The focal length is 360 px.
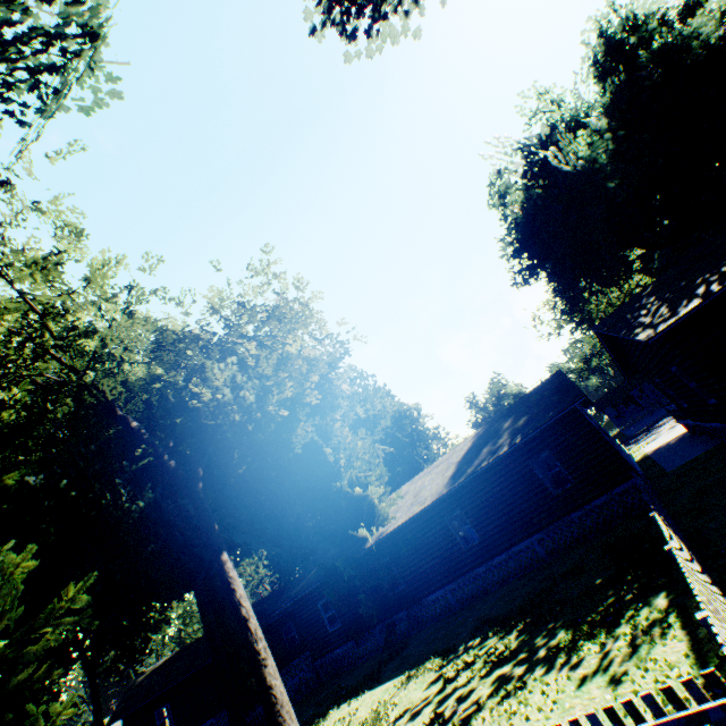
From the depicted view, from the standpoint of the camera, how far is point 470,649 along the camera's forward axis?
38.1 feet

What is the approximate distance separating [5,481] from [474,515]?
18.5 meters

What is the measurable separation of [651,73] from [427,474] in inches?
1008

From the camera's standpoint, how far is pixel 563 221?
2836 centimetres

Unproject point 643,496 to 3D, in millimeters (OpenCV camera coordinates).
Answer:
(7795, 3701, 10078)

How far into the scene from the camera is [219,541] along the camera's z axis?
13.0 m

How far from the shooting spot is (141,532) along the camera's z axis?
16562mm

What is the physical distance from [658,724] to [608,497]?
13540 millimetres

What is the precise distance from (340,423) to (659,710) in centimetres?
2019

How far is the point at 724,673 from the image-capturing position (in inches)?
196

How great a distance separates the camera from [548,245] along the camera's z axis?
95.7 feet

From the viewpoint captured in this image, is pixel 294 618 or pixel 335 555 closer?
pixel 335 555

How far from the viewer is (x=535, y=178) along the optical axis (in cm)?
2980

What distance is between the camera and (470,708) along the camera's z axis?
27.0 feet

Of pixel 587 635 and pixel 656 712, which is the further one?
pixel 587 635

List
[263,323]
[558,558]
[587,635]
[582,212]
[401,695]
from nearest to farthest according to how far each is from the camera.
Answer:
1. [587,635]
2. [401,695]
3. [558,558]
4. [263,323]
5. [582,212]

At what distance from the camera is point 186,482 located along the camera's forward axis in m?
14.1

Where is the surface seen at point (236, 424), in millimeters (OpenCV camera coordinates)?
(-5129, 2507, 14719)

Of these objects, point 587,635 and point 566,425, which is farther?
point 566,425

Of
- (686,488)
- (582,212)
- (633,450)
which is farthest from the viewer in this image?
(633,450)

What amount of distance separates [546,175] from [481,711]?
35174 millimetres

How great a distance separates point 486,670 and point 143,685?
33.6 metres

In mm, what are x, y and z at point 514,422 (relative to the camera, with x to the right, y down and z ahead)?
(7555, 2971, 18109)
